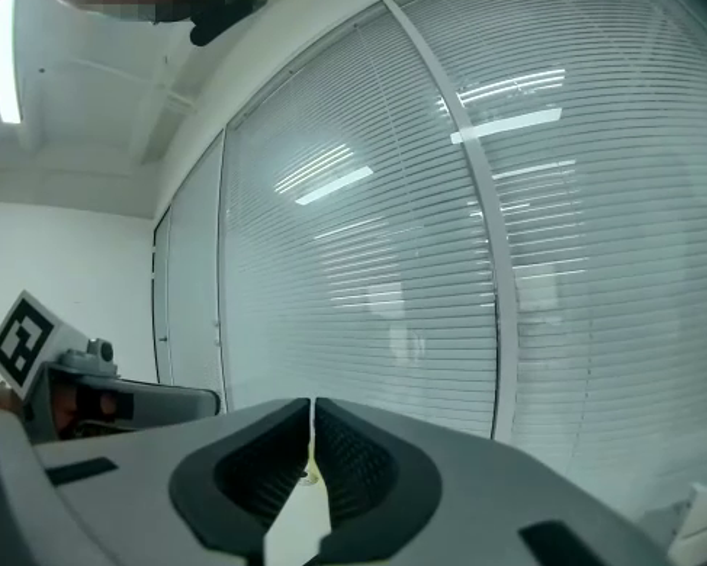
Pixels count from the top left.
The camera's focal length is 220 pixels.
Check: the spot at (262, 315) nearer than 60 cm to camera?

no

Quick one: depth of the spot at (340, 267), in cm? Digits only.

61.4

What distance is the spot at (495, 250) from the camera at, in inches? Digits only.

15.6

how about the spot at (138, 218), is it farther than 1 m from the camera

yes

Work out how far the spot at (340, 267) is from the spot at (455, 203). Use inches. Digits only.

13.0

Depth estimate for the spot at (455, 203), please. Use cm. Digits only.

46.5

